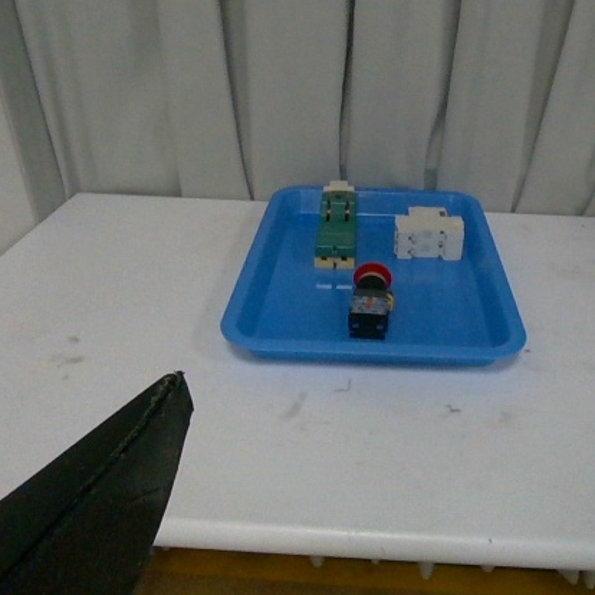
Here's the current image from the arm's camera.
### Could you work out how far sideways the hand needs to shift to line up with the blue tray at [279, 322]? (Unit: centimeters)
Left by 8.5 centimeters.

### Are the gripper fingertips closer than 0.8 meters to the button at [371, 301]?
Yes.

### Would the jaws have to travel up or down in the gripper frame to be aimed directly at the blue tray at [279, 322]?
Down.

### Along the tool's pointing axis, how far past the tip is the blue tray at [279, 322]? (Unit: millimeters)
About 357 millimeters.

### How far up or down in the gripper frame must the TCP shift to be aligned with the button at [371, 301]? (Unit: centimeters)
Down by 21.9 centimeters.

